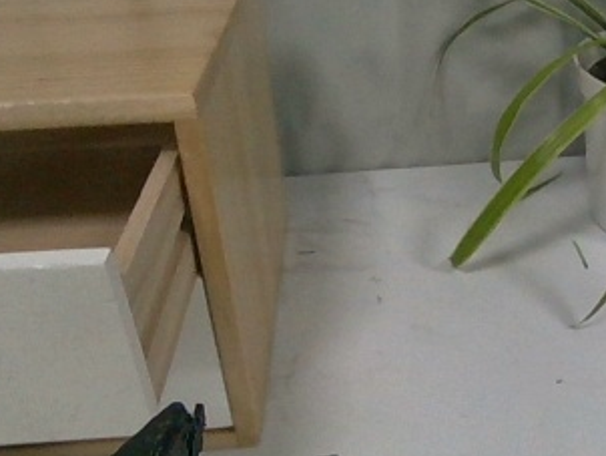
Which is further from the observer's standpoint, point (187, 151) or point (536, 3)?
point (536, 3)

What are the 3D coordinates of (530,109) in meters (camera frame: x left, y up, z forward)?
(-0.200, 0.104, 0.682)

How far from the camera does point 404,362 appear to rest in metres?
0.516

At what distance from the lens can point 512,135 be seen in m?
0.695

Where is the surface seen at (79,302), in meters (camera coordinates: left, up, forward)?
(0.073, -0.025, 0.279)

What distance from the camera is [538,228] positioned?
633 mm

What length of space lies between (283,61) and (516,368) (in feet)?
1.071

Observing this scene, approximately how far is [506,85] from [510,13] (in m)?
0.066

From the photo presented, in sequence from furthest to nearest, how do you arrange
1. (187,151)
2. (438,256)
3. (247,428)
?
1. (438,256)
2. (247,428)
3. (187,151)

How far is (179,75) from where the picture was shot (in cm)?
37.5

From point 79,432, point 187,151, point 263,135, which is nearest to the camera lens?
point 79,432

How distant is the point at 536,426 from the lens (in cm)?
45.3

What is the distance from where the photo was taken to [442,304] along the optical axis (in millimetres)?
563

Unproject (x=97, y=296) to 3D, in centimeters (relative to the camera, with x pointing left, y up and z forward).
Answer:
(6.7, -2.3, 27.8)

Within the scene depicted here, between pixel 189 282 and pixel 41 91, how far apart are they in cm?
10.6

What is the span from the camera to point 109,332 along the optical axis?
28.6 centimetres

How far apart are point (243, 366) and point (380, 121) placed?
33.5 centimetres

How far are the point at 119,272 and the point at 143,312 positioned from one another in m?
0.024

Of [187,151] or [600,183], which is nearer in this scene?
[187,151]

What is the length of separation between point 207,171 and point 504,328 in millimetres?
260

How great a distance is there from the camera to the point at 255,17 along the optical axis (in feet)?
1.856

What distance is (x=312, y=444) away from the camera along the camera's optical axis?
465 mm

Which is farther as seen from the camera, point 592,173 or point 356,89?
point 356,89
